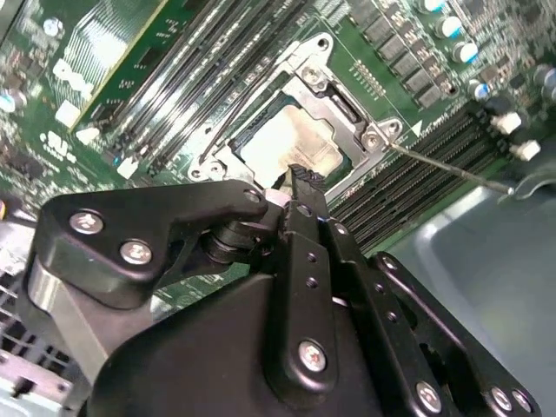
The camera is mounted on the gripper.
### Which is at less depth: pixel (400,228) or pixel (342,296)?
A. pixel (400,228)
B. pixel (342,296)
B

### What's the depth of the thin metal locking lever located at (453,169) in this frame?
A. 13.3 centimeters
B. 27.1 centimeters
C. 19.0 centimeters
C

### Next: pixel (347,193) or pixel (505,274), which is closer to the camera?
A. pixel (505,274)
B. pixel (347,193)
A

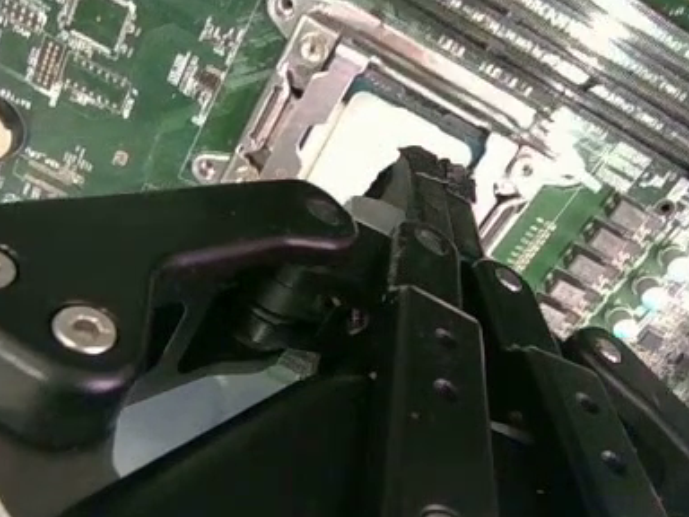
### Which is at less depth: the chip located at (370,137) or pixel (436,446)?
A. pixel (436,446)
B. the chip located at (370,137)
A

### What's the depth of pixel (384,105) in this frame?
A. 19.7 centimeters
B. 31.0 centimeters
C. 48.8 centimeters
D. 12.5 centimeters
A

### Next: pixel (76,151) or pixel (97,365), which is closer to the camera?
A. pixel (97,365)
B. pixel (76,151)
A

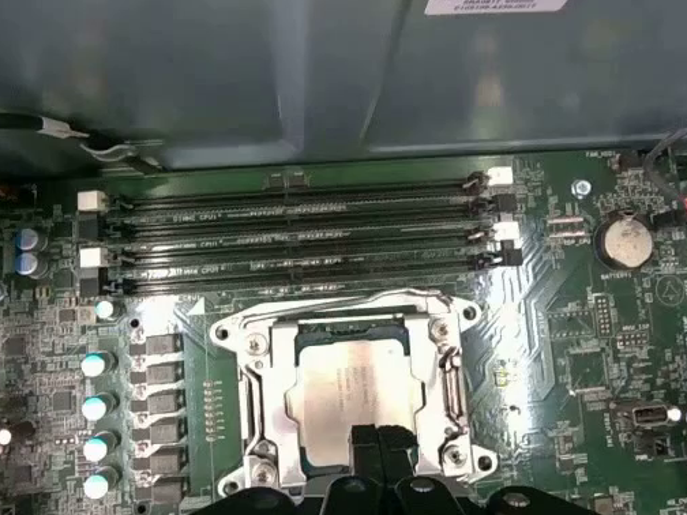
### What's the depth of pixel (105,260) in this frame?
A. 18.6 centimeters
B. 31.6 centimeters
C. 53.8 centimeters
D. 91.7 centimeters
A

